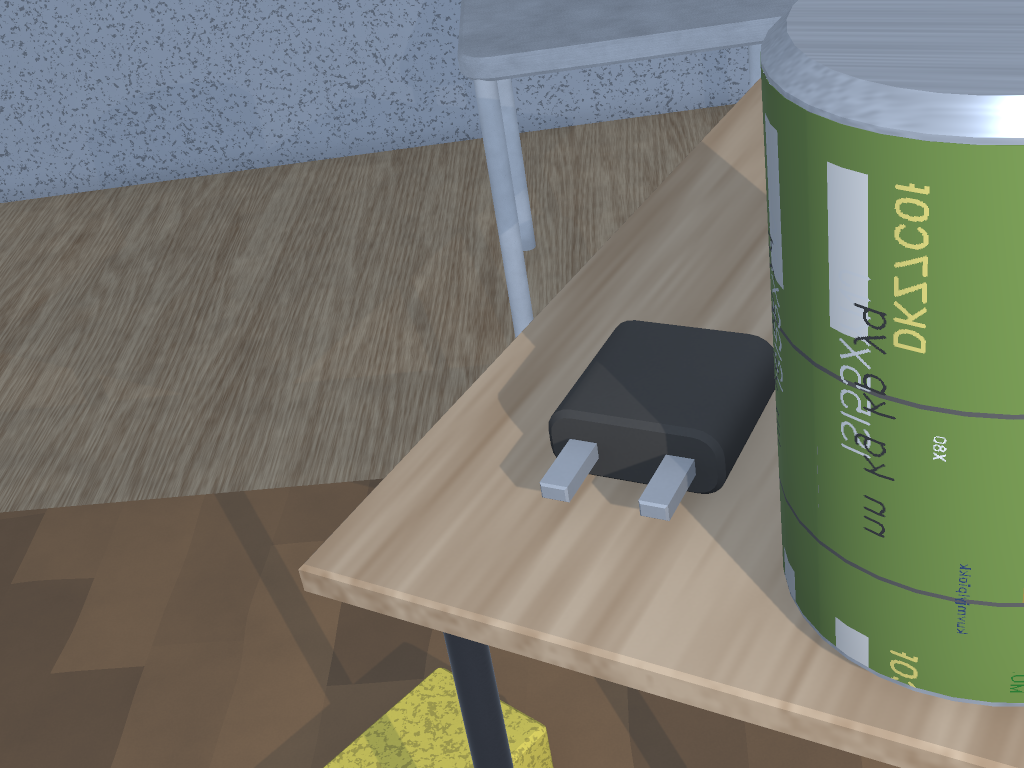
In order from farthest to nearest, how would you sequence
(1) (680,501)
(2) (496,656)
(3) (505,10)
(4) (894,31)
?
(3) (505,10) > (2) (496,656) > (1) (680,501) > (4) (894,31)

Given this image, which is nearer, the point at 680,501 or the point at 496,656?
the point at 680,501

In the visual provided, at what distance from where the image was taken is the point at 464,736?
0.519 m

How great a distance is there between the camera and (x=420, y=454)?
1.054 feet

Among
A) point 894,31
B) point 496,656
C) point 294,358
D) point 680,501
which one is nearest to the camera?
point 894,31

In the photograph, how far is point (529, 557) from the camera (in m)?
0.285

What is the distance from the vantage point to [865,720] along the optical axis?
23.7cm

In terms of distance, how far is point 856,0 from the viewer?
0.703 feet

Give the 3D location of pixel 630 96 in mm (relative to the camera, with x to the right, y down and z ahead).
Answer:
(219, -532, 2577)

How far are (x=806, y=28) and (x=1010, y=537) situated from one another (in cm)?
8.3

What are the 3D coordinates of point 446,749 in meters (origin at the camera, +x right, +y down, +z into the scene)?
(-0.024, 0.135, 0.515)

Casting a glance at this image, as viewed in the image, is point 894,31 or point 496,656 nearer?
point 894,31

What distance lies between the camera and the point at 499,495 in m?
0.304

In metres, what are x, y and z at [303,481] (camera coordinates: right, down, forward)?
(-0.266, 0.124, 1.775)

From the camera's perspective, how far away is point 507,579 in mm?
281

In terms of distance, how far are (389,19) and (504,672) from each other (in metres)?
2.067

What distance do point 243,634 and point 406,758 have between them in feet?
0.484

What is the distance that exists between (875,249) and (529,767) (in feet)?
1.190

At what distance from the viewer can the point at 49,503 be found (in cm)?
181.4

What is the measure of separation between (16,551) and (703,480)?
0.517 m

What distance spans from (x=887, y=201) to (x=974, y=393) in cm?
3.1

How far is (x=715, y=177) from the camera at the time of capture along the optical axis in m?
0.420

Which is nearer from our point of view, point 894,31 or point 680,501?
point 894,31
